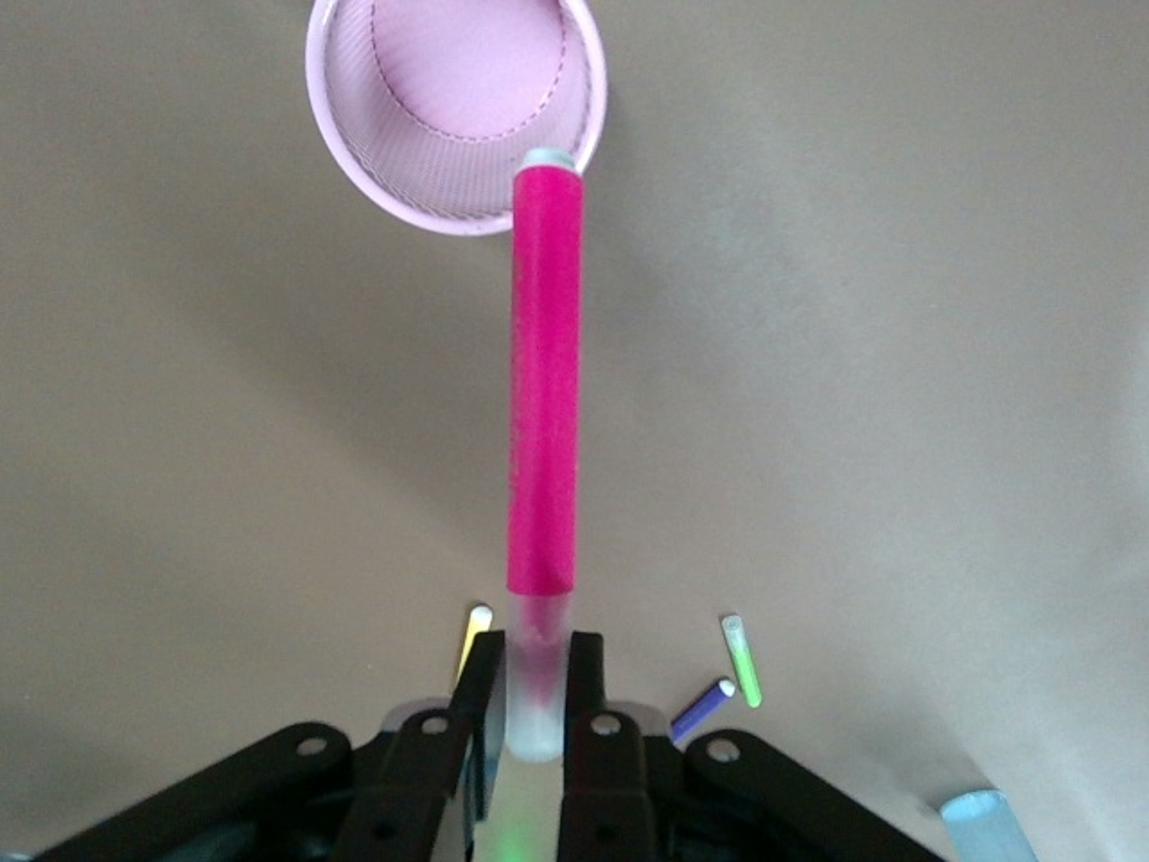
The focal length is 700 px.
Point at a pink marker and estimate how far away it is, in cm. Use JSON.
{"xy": [548, 184], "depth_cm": 13.7}
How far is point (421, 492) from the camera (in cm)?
44.0
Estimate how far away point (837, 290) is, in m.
0.374
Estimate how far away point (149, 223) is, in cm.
31.6
